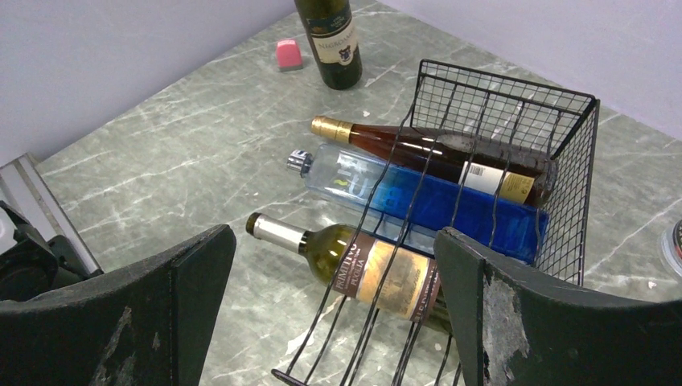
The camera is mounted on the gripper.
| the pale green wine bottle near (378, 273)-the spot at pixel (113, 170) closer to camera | The pale green wine bottle near (378, 273). |
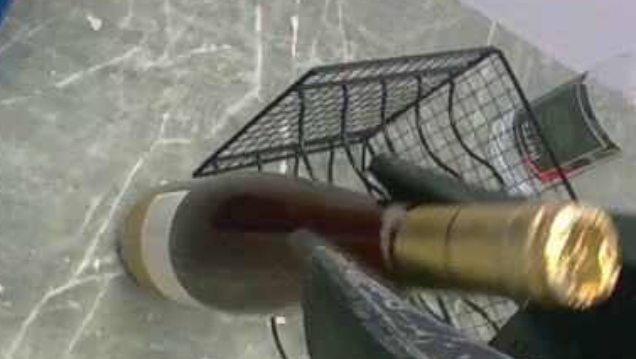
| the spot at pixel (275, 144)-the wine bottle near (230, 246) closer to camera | The wine bottle near (230, 246). |
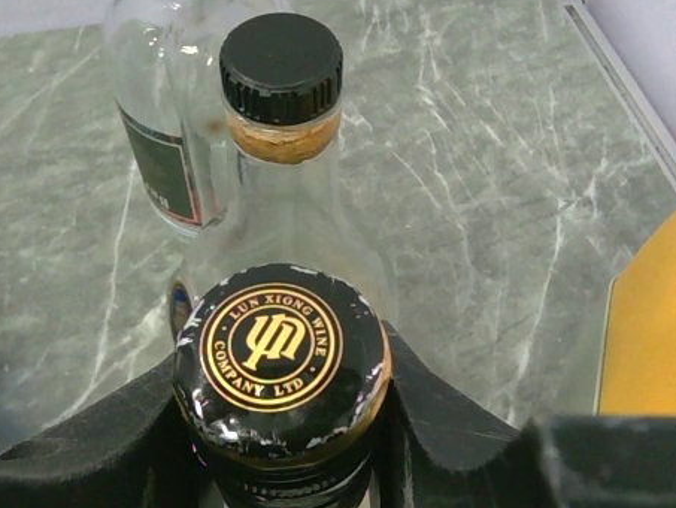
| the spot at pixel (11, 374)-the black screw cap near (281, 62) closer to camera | The black screw cap near (281, 62). |
